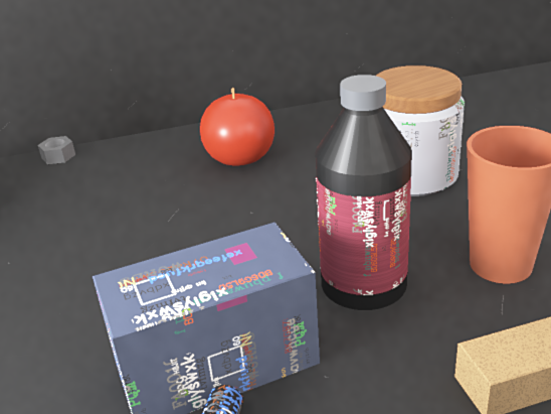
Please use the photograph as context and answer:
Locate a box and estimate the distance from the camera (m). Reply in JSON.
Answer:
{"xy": [209, 321], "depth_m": 0.397}

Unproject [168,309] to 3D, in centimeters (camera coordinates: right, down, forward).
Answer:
(-6.2, 6.0, 39.1)

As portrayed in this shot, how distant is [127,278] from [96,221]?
225mm

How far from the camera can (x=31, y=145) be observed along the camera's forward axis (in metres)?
0.917

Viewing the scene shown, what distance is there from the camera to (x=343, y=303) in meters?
0.499

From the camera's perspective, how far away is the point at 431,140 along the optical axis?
0.588m

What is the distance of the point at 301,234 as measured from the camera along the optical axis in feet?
1.922

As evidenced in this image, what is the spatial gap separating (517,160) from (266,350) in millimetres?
244

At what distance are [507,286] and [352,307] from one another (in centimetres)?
12.1

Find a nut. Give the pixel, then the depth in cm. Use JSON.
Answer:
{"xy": [56, 150], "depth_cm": 72.6}

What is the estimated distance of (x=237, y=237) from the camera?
0.449 metres

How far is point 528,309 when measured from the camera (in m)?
0.483

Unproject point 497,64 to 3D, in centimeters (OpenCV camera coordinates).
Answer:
(35.3, -22.5, 104.8)

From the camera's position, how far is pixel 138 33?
878mm

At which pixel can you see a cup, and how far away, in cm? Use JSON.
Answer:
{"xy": [510, 197], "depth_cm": 46.1}

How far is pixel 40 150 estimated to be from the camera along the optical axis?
0.736 metres

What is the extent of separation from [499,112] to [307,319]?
0.451 m
